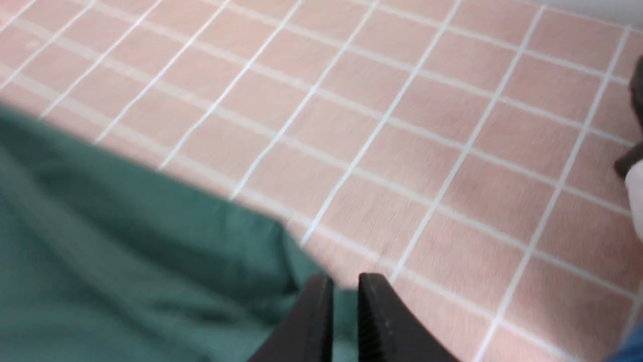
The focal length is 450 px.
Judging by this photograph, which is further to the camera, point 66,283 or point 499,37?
point 499,37

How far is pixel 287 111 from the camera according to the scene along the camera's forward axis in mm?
257

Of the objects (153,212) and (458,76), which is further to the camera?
(458,76)

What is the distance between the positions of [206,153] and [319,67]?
83 mm

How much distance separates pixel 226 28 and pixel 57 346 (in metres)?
0.204

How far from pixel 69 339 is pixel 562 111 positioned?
0.849ft

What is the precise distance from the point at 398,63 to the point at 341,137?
0.196 ft

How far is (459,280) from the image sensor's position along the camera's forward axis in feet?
0.661

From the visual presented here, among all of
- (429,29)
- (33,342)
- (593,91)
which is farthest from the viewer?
(429,29)

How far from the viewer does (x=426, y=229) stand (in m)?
0.214

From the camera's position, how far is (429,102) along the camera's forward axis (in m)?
0.249

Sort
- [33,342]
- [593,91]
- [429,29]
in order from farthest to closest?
[429,29] → [593,91] → [33,342]

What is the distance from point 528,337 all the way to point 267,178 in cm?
14.1

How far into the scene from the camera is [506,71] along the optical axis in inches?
9.95

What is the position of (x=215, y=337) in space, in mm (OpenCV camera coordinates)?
(-48, 62, 192)

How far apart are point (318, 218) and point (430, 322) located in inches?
2.75

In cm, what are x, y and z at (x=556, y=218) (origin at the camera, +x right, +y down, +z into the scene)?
(10.3, 1.4, 21.0)

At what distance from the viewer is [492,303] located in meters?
0.195

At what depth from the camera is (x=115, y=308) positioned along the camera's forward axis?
0.204 meters

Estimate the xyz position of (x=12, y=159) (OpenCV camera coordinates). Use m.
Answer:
(-0.175, -0.017, 0.251)

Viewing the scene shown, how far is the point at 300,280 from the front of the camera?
20.2cm

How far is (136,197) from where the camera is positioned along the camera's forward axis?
0.760 feet

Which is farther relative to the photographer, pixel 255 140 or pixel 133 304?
pixel 255 140
